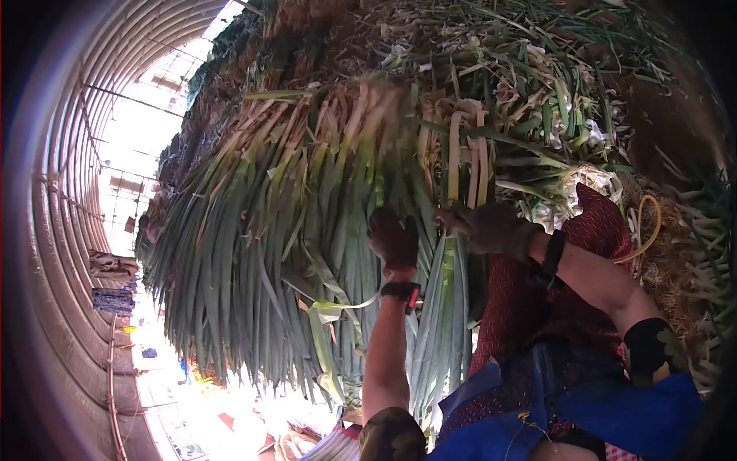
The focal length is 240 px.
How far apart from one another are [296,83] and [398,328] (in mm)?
1912

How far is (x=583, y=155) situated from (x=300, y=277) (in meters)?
1.020

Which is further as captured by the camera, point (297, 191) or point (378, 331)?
point (297, 191)

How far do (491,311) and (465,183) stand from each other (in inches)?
12.40

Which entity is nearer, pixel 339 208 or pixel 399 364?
pixel 399 364

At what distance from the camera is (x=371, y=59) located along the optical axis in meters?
1.221

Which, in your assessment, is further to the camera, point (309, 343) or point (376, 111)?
point (376, 111)

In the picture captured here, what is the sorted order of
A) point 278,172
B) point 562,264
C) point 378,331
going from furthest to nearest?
point 278,172
point 378,331
point 562,264

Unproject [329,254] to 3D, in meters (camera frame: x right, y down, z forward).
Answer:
(-0.135, 0.042, 0.558)

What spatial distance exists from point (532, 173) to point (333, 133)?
0.656 m

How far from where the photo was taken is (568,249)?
0.261 m

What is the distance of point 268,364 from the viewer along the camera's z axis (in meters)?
0.537

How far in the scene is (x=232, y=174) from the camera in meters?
0.586

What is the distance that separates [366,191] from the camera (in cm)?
62.5

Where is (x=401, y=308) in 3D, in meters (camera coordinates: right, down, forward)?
(0.028, 0.126, 0.407)

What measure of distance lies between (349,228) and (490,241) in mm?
327

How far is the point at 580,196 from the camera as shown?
37.0 centimetres

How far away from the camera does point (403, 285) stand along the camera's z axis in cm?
42.9

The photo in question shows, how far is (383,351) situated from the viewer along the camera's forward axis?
0.357m

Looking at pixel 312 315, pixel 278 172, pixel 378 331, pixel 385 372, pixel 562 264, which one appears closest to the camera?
pixel 562 264

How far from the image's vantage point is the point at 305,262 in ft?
1.738

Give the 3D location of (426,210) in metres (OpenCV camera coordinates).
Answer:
(0.101, -0.064, 0.573)

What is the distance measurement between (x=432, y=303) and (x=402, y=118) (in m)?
0.521
